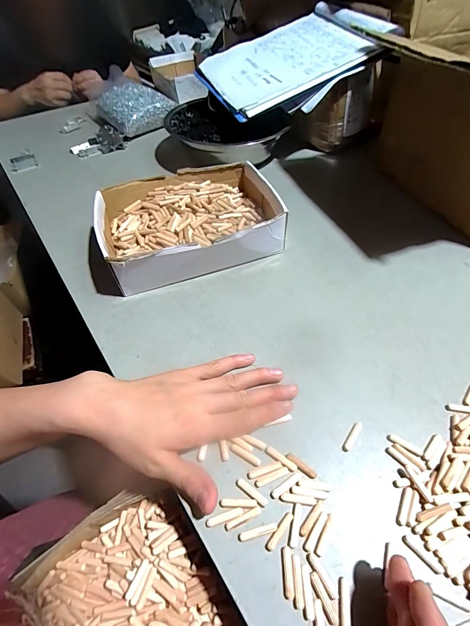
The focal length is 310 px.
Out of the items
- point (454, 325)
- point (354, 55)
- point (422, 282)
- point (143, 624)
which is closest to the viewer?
point (143, 624)

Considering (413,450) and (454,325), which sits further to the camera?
(454,325)

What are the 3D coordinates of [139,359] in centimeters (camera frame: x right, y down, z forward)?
(-10.8, 5.2, 36.3)

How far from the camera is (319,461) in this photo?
0.285m

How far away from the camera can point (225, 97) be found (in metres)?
0.543

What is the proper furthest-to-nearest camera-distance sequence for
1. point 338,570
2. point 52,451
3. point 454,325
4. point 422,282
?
point 52,451 → point 422,282 → point 454,325 → point 338,570

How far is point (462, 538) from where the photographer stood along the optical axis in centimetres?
23.9

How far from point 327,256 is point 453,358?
20.5 centimetres

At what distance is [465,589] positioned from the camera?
22.7 cm

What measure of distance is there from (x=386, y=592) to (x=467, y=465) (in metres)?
0.123

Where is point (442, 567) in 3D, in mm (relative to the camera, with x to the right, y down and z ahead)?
(155, 189, 234)

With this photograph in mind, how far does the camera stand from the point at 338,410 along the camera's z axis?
0.313 m

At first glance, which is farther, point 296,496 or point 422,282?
point 422,282

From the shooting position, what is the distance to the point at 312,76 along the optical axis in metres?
0.508

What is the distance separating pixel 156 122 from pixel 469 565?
0.888m

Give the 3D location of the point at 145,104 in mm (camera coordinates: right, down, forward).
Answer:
(-199, -470, 701)

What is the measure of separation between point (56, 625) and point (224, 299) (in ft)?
1.148

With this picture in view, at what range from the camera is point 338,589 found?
0.756ft

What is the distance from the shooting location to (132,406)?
11.08 inches

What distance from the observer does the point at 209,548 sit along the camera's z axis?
0.252 m

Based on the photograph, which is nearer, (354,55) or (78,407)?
(78,407)

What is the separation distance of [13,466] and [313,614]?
1220 millimetres

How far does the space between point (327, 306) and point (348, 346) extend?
6.0cm
